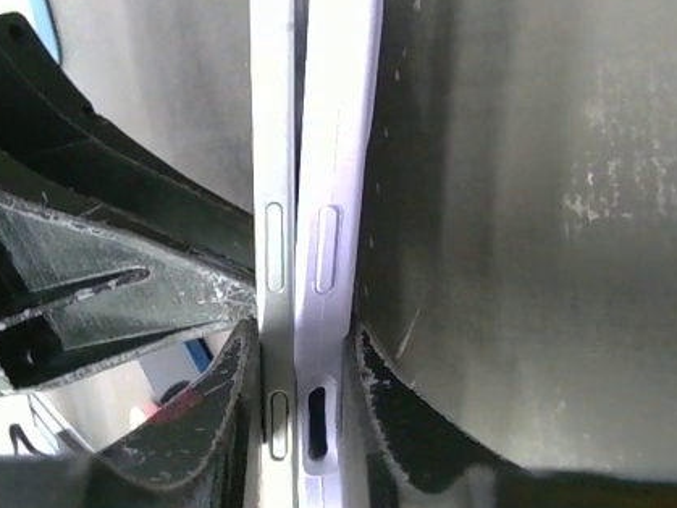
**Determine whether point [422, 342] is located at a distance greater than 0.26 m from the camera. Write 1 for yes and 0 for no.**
0

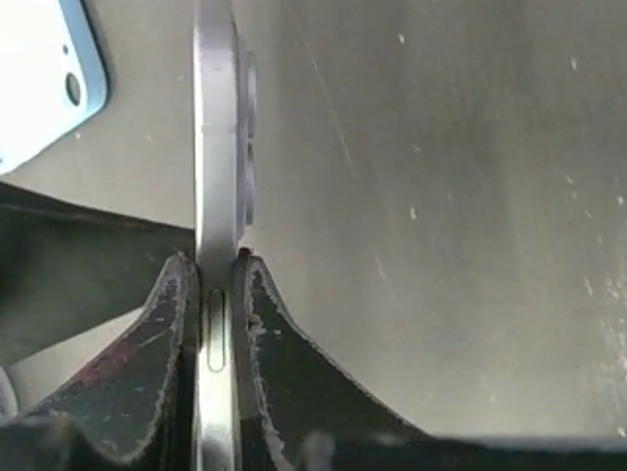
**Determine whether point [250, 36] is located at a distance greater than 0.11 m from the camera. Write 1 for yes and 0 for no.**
1

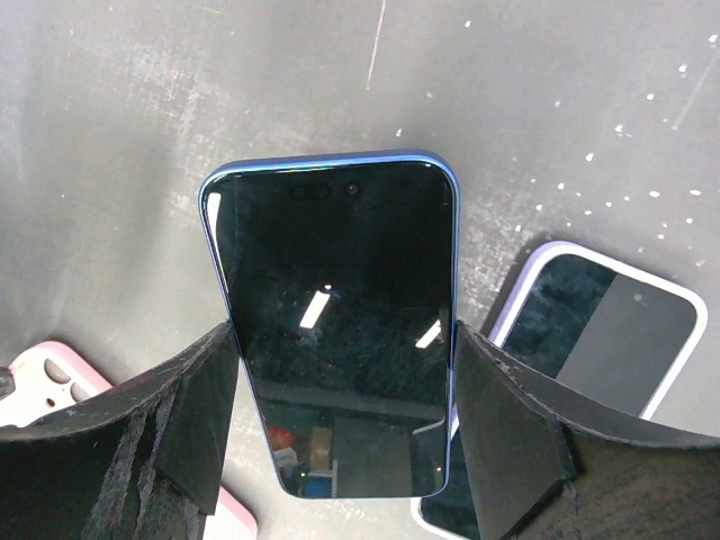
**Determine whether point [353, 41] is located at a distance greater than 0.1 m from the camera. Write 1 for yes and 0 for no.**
1

